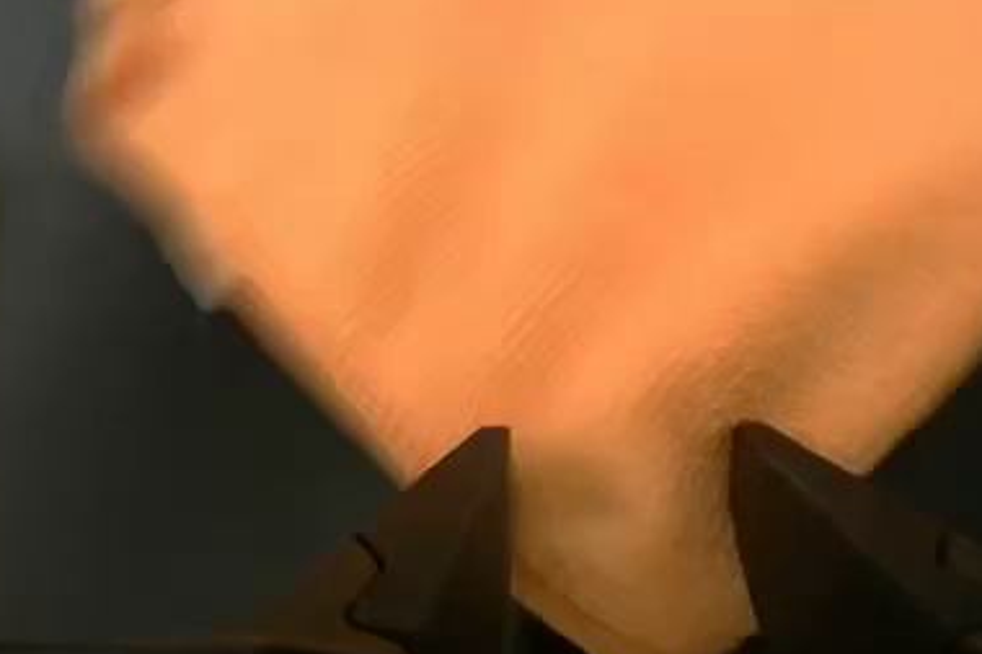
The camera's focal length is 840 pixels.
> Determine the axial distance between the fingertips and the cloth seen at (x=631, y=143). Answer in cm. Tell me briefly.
2.7 cm in the pointing direction.
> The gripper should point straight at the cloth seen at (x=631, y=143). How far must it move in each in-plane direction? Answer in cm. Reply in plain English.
0.2 cm right and 3.8 cm up to line up with the cloth seen at (x=631, y=143).
